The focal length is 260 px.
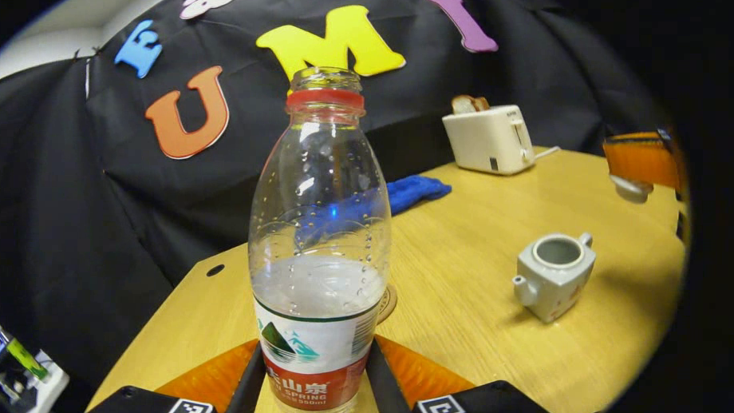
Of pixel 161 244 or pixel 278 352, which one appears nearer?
pixel 278 352

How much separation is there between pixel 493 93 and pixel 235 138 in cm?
78.1

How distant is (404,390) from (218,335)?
0.298 m

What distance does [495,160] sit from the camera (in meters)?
0.480

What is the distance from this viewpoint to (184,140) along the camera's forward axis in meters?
0.560

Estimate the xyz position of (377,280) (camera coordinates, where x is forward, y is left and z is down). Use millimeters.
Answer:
(99, -5, 34)

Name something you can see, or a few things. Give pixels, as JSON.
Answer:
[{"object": "water bottle", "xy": [321, 249]}, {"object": "teapot", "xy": [554, 264]}, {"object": "lid", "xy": [629, 186]}]

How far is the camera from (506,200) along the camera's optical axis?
1.334 feet

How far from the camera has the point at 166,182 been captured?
0.567 metres

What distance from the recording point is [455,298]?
0.764ft

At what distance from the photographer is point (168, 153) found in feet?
1.819

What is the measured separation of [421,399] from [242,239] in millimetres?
699

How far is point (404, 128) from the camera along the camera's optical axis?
0.643 m

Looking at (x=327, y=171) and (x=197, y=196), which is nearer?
(x=327, y=171)

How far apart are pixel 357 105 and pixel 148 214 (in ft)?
2.679

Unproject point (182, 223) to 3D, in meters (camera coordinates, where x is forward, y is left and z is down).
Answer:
(0.612, 0.542, 0.040)

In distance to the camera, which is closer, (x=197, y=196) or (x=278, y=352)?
(x=278, y=352)

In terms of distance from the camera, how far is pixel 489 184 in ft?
1.635
